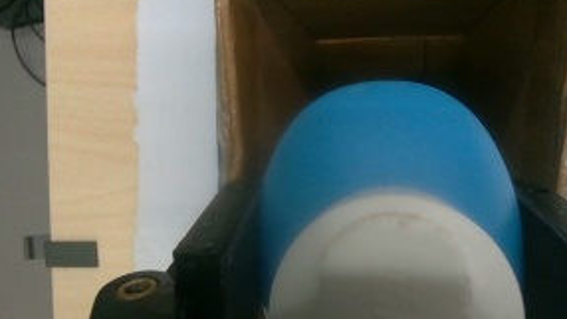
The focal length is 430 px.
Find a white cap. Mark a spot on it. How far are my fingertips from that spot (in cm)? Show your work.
Where the fingertips would meet: at (375, 205), depth ≈ 11.4 cm
White cap: at (395, 314), depth ≈ 6.2 cm
Ahead = object depth − fingertip depth = 6.2 − 11.4 = -5.2 cm
Right of the fingertips ≈ -0.1 cm
Down from the fingertips ≈ 1.2 cm
Total distance = √(ahead² + right² + down²) = √((-5.2)² + (-0.1)² + 1.2²) = 5.3 cm
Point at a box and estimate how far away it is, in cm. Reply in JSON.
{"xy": [460, 14], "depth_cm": 19.5}
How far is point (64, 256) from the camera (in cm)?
33.6
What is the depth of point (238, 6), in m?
0.12
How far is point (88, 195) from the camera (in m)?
0.33
